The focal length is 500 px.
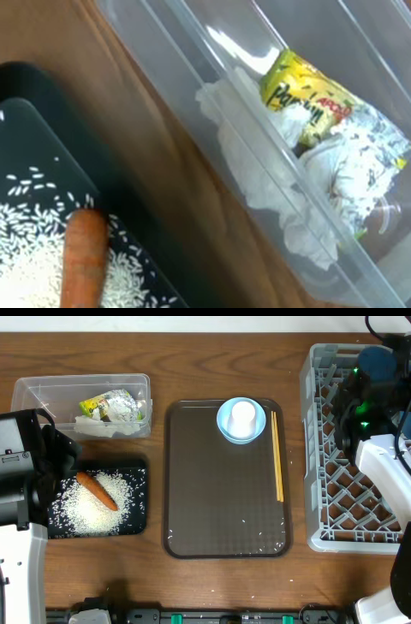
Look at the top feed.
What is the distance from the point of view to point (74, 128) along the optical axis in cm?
32.1

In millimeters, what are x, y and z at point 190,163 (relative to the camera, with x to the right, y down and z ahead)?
(-12, 7, 371)

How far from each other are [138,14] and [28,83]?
0.274 feet

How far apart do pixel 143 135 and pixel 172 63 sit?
0.060 metres

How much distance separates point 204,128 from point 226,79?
7.1 centimetres

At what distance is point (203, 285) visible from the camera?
0.339 meters

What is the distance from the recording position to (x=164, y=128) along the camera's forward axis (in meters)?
0.368

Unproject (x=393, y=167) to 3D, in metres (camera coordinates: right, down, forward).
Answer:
(0.133, 0.011, 0.393)

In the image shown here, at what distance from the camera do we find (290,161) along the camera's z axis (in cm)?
29.0

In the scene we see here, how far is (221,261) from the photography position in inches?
14.41

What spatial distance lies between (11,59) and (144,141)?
10.9cm

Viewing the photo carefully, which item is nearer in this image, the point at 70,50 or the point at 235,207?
the point at 70,50

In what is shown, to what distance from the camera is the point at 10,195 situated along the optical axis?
308 mm

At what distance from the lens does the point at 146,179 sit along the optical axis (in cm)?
35.4

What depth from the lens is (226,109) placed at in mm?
309

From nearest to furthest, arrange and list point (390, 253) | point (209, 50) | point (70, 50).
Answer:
point (209, 50) → point (70, 50) → point (390, 253)

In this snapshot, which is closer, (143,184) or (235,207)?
(143,184)

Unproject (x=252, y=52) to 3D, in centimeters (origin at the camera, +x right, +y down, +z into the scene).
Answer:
(3.3, -7.7, 40.6)

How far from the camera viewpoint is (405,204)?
42.1 centimetres

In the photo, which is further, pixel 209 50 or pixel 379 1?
pixel 379 1

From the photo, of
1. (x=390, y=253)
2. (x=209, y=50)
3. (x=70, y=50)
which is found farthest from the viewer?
(x=390, y=253)

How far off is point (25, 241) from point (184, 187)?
0.396ft

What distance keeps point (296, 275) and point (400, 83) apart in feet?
0.499
